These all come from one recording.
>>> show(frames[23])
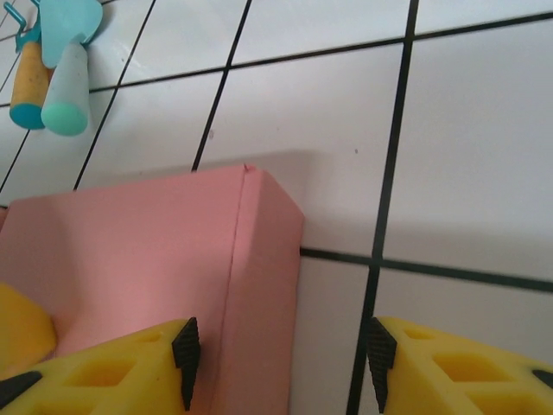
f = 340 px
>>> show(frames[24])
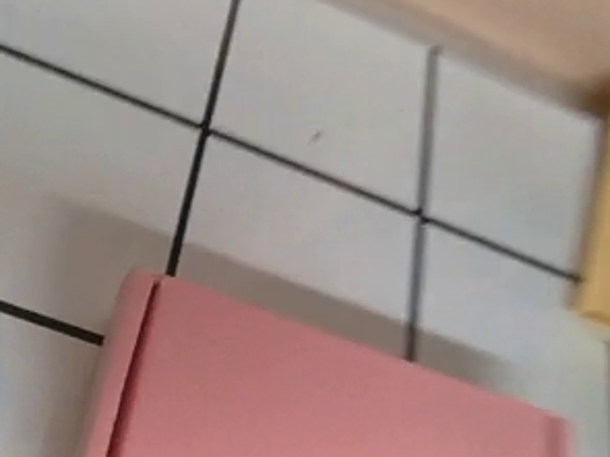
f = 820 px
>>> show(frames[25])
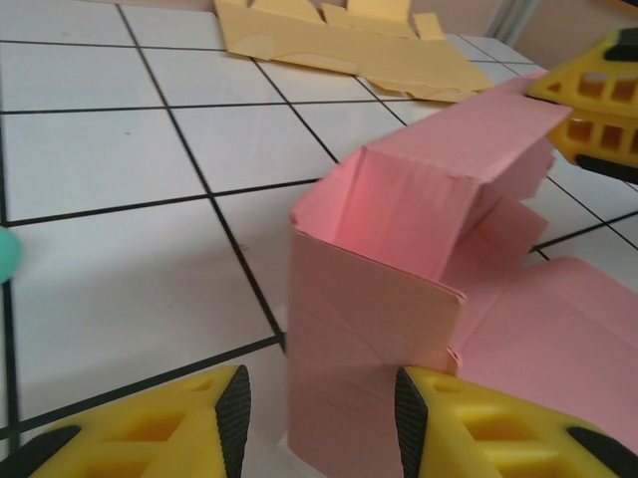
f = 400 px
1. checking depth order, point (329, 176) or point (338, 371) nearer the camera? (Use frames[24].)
Closer: point (338, 371)
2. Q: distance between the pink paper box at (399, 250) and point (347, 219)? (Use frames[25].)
Around 18 millimeters, point to point.
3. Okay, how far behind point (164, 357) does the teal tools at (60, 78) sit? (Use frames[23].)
The gap is 159 millimeters.
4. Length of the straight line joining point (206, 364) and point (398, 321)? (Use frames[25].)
Around 104 millimeters, point to point.
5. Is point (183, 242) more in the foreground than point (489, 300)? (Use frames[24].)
yes
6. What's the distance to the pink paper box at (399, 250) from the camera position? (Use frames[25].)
About 114 millimeters from the camera.
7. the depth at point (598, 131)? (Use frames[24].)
Roughly 442 millimeters from the viewpoint.
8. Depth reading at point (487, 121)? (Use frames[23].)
Close to 121 millimeters.
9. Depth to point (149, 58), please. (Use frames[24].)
Looks like 329 millimeters.
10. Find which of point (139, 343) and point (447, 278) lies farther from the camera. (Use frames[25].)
That would be point (447, 278).
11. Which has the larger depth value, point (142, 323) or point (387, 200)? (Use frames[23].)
It's point (387, 200).
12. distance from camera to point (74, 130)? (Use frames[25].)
243 millimeters, roughly.
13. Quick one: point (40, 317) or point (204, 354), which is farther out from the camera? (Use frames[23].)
Point (40, 317) is further.
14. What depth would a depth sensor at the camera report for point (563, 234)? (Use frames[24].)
394 millimeters or so.
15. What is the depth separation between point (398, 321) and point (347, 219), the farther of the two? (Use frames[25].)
About 31 millimeters further away.
